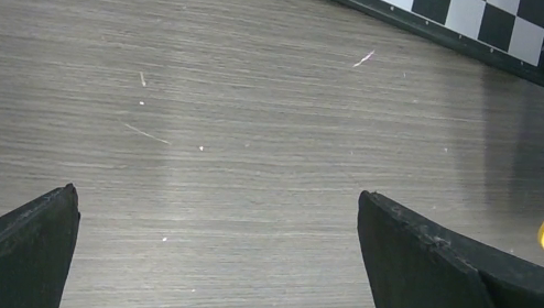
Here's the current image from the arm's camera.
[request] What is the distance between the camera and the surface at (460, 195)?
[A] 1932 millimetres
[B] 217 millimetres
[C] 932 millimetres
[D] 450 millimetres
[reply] [D]
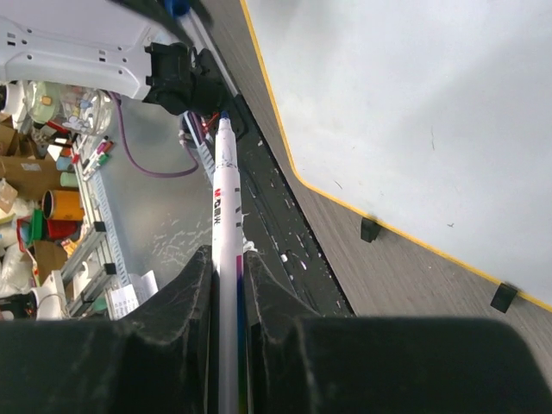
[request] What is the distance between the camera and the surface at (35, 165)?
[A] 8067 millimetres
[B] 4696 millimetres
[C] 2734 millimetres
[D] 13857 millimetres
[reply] [C]
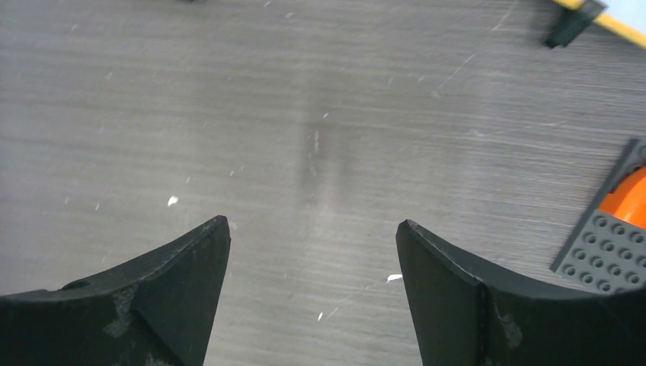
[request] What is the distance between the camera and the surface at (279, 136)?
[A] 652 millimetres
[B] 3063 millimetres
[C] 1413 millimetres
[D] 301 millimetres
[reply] [D]
